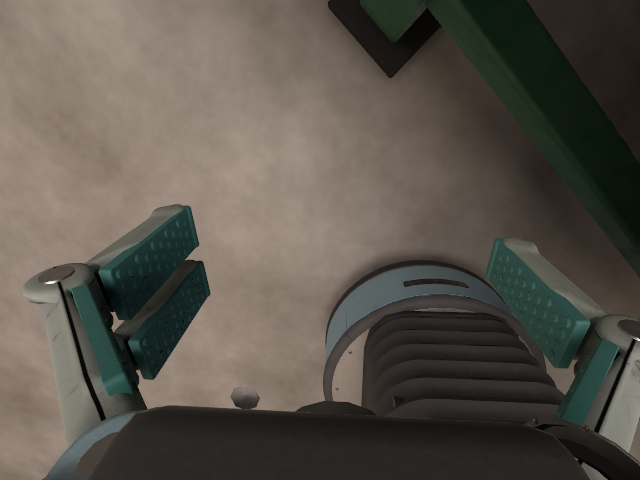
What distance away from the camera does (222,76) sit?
0.730 meters

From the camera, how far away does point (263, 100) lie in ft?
2.437

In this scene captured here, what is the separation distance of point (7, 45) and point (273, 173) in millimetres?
683

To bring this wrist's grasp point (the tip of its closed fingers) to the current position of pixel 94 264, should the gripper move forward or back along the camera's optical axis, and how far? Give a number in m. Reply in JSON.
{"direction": "back", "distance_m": 0.044}

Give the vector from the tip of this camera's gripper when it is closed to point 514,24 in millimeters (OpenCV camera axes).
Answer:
(246, -288, 278)

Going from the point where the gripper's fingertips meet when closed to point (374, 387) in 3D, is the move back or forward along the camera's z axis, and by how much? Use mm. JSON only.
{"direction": "forward", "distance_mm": 409}

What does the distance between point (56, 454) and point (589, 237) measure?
2046 mm

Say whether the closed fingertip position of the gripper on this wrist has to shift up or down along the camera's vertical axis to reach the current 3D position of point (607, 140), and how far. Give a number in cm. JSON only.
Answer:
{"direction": "up", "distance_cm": 15.0}

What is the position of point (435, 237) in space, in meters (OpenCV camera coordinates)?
(0.309, -0.007, 0.837)

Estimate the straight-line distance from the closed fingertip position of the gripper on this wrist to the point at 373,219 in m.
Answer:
0.713

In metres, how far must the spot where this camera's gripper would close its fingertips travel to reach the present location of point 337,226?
0.715

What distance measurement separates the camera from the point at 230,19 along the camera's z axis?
0.687 m

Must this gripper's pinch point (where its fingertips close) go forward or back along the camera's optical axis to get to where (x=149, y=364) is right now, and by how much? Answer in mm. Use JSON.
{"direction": "back", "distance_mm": 30}

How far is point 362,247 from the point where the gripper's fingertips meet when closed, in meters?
0.738

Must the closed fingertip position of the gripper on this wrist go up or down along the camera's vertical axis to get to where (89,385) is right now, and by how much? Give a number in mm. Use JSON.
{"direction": "down", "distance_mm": 19}

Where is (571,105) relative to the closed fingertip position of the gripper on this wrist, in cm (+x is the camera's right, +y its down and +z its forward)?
(34.4, -19.5, 30.7)

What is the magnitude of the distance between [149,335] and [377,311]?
59.9cm

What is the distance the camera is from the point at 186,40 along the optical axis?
27.88 inches

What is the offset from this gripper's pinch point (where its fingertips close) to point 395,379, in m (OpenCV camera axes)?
(0.115, 0.223, 0.382)

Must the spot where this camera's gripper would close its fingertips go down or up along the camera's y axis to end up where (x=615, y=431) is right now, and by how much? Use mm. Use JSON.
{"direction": "down", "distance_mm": 31}
